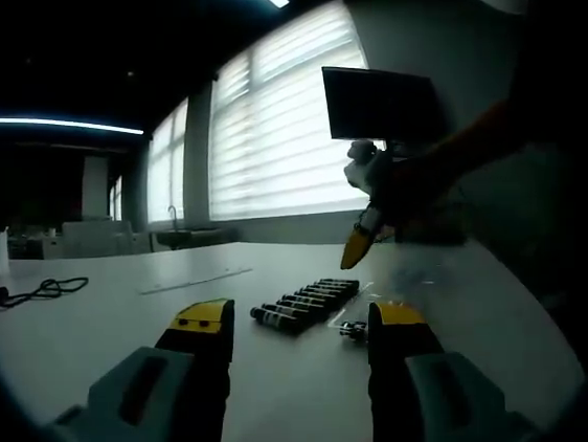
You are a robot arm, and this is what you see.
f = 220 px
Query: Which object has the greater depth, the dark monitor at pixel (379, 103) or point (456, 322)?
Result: The dark monitor at pixel (379, 103)
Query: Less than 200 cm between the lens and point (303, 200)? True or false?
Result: True
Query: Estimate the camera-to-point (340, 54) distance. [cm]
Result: About 118.3 cm
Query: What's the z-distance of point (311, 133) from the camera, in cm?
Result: About 137.6 cm
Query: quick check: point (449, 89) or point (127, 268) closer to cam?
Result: Point (127, 268)
